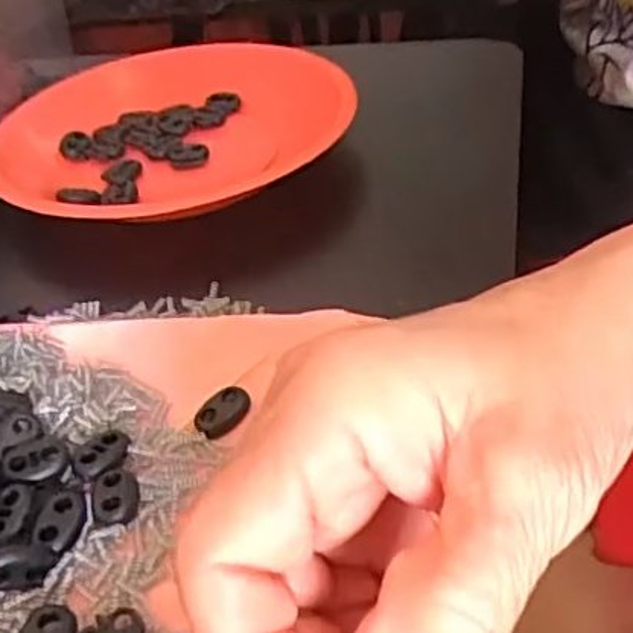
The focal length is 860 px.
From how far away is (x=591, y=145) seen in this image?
2.601 feet

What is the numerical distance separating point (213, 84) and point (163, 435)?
0.930 ft

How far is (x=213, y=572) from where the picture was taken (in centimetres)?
15.2

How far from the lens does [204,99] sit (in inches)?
20.63

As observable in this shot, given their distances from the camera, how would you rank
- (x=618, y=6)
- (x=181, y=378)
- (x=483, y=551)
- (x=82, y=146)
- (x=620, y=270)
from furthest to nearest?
(x=618, y=6)
(x=82, y=146)
(x=181, y=378)
(x=620, y=270)
(x=483, y=551)

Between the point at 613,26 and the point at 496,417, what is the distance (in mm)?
751

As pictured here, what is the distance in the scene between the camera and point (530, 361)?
16.7cm

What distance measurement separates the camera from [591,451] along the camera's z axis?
15.9 cm

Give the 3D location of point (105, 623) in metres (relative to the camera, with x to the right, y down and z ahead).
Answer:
(-0.060, 0.087, 0.241)

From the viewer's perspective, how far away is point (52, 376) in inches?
12.95

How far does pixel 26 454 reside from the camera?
0.934 ft

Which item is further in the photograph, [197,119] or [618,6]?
[618,6]

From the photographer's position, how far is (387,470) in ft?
0.532

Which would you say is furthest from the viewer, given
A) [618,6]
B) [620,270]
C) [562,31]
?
[562,31]

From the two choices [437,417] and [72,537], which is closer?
[437,417]

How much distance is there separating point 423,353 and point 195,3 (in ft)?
1.866

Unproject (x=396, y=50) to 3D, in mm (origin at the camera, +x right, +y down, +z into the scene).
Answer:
(51, -167, 549)

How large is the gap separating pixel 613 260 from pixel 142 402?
0.186 metres

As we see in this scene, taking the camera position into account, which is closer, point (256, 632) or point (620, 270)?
point (256, 632)

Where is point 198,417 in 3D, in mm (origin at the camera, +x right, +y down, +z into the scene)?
(-42, 36, 305)

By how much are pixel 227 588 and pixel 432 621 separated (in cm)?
3.7

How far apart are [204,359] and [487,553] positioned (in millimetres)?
199

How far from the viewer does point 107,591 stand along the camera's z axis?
0.255 metres
